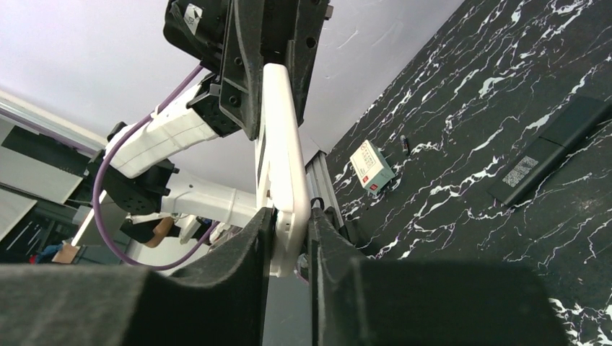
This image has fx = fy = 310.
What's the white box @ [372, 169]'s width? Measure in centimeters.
6.4

